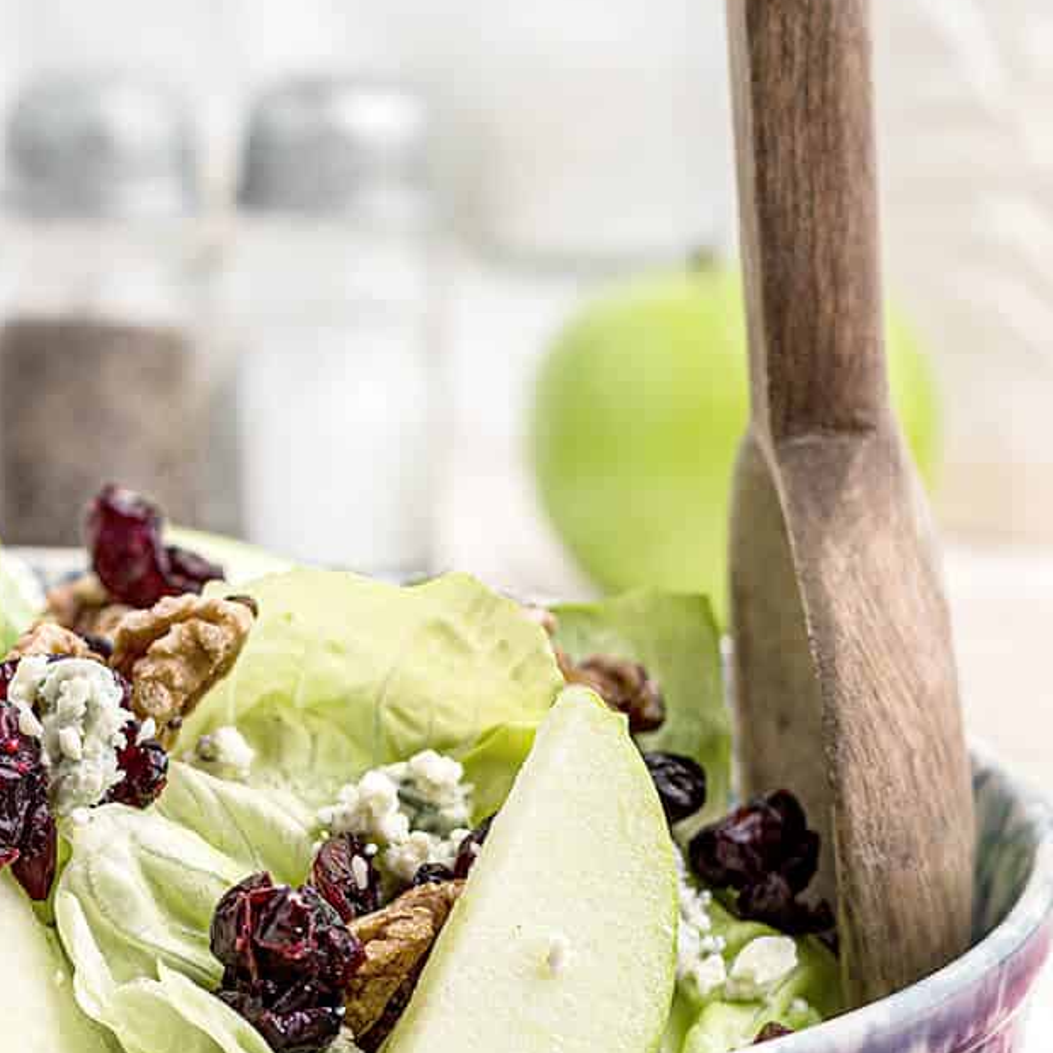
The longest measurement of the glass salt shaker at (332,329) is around 10 centimetres.
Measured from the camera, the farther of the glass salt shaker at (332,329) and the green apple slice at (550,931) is the glass salt shaker.
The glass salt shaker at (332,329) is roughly 4 centimetres across.
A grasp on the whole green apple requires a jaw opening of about 8 centimetres.
